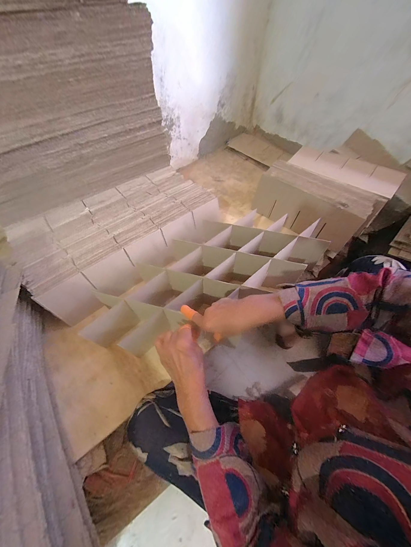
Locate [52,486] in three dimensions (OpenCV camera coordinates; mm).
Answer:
(-254, 353, 321)

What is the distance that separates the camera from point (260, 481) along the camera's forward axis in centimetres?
26.7

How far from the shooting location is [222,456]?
0.27 metres

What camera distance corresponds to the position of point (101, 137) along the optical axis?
555 millimetres

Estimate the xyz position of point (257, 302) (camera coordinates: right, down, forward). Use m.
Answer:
(0.088, 0.050, 0.330)

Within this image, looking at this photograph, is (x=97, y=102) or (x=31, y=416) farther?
(x=97, y=102)

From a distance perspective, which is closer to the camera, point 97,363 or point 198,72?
point 97,363

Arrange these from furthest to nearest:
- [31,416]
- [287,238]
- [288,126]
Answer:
[288,126]
[287,238]
[31,416]

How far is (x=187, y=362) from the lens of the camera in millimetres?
322

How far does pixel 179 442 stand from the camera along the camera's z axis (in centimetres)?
34.0

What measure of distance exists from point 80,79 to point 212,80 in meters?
0.56

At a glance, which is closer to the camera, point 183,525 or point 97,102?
point 97,102

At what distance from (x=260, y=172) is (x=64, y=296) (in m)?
0.90

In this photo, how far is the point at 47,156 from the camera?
1.662ft

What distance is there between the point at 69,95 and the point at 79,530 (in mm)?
858

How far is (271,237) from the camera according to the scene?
1.800 feet

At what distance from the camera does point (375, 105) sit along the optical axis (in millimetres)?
662

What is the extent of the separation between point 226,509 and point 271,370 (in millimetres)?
585

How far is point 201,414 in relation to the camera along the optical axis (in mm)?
294

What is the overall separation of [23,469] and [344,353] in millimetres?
608

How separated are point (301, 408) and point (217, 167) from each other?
38.65 inches

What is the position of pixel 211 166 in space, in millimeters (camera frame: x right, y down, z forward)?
(27, -523, 948)

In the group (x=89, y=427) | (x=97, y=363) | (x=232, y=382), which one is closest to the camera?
(x=89, y=427)
